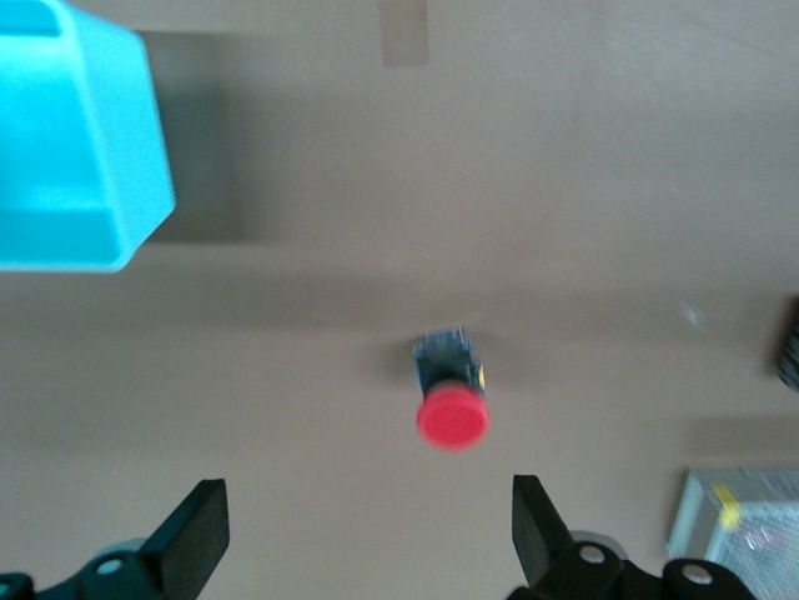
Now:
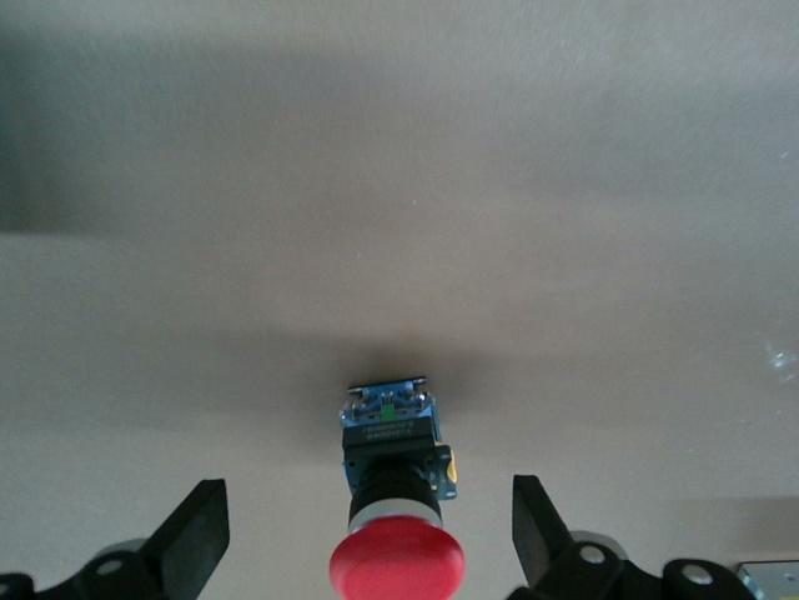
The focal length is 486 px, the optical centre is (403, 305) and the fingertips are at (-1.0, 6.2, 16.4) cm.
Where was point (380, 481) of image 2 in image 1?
[440, 376]
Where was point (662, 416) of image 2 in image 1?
[618, 356]
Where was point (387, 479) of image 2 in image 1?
[444, 375]
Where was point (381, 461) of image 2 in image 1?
[440, 370]
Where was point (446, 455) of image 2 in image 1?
[478, 369]
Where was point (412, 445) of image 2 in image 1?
[458, 361]
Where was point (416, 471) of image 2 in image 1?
[460, 373]
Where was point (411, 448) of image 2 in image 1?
[457, 362]
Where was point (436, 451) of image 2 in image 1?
[472, 365]
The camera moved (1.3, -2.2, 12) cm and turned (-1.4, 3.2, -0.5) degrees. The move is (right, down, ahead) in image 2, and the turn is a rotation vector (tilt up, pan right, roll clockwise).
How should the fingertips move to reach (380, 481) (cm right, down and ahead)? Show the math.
In image 1: (440, 376)
Lens distortion: small
Without the rotation = (440, 376) rotated by (1.4, -3.2, 0.5) degrees = (412, 364)
Disparity in y = 364 - 481 = -117 px
Pixels from centre = 364 - 305 = 59 px
Depth = (focal length * move down - pixels from centre * move ahead) / disparity = (486 * (-2.2) - 59 * 12) / (-117) = (-1069.2 - 708) / (-117) = -1777.2 / (-117) = 15.2 cm
Right of the camera = (x - centre x) * depth / focal length = (380 - 403) * 15.2 / 486 = -0.7 cm
Down from the camera = (y - centre y) * depth / focal length = (481 - 305) * 15.2 / 486 = 5.5 cm
From the fingertips = (right, down, depth) - fingertips = (-0.7, 5.5, 15.2) - (-1.0, 6.2, 16.4) = (0.3, -0.7, -1.2) cm
Between the fingers? yes
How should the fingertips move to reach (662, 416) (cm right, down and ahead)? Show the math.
In image 1: (618, 356)
Lens distortion: small
Without the rotation = (618, 356) rotated by (1.4, -3.2, 0.5) degrees = (585, 345)
Disparity in x = 585 - 662 = -77 px
Pixels from centre = 585 - 403 = 182 px
Depth = (focal length * move right - pixels from centre * move ahead) / disparity = (486 * 1.3 - 182 * 12) / (-77) = (631.8 - 2184) / (-77) = -1552.2 / (-77) = 20.2 cm
Right of the camera = (x - centre x) * depth / focal length = (662 - 403) * 20.2 / 486 = 10.8 cm
Down from the camera = (y - centre y) * depth / focal length = (416 - 305) * 20.2 / 486 = 4.6 cm
From the fingertips = (right, down, depth) - fingertips = (10.8, 4.6, 20.2) - (-1.0, 6.2, 16.4) = (11.8, -1.6, 3.8) cm
Between the fingers? no
